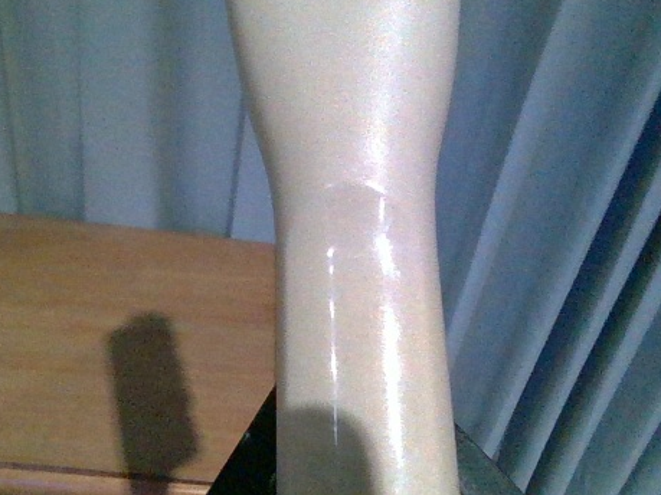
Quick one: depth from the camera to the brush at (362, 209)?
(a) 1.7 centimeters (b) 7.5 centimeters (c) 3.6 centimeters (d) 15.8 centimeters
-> b
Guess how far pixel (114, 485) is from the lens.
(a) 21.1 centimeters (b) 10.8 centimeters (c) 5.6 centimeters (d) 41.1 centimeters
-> d
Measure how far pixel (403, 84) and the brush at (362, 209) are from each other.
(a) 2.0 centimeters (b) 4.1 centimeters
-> a
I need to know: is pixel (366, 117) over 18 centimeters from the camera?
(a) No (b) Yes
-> a
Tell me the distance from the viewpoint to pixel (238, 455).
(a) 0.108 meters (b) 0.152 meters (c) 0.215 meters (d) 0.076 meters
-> d
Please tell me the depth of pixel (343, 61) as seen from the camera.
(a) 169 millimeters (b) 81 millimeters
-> b
